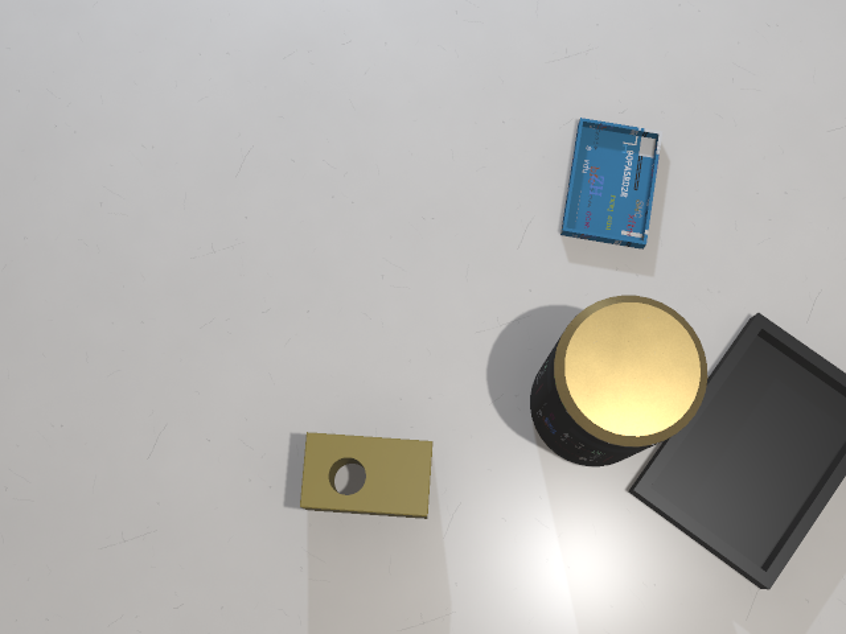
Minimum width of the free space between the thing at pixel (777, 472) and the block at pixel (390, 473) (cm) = 10.3
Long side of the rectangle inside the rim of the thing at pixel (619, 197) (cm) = 6.2
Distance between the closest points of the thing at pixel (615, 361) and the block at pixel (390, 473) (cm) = 5.4
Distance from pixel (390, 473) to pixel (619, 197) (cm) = 20.0
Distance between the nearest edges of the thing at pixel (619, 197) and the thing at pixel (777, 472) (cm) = 6.8
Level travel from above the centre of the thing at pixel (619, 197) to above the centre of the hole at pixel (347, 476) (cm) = 21.4
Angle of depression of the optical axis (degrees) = 78
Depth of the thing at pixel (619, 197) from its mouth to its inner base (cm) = 0.8
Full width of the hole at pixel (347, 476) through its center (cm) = 1.8
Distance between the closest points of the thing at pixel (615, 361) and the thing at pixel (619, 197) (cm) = 5.6
